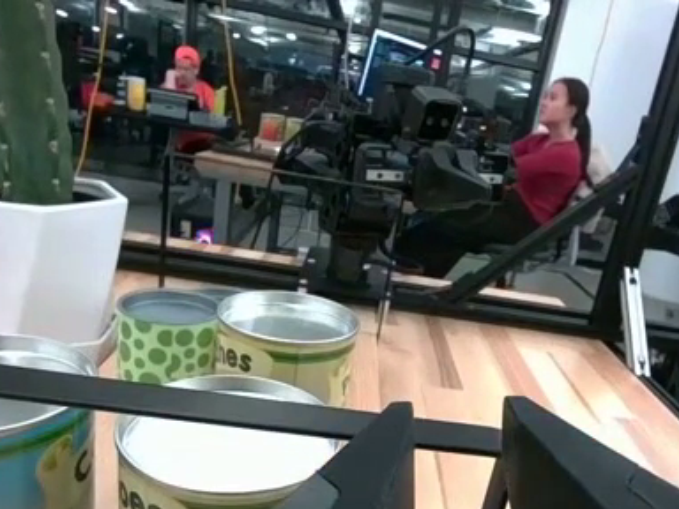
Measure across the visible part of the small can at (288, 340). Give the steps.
Actual size ~ 6.3 cm
Endpoints: (219, 320), (350, 358)
Apparent size = sqrt((350 - 219)**2 + (358 - 320)**2) = 136 px
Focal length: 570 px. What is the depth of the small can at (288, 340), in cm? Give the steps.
Distance from the camera = focal length * actual size / apparent size = 570 * 6.3 / 136 = 26.4 cm
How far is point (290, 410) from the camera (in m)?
0.120
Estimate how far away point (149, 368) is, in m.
0.355
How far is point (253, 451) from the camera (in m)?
0.172
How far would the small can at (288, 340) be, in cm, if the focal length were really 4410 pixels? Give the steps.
Distance from the camera = focal length * actual size / apparent size = 4410 * 6.3 / 136 = 204.3 cm
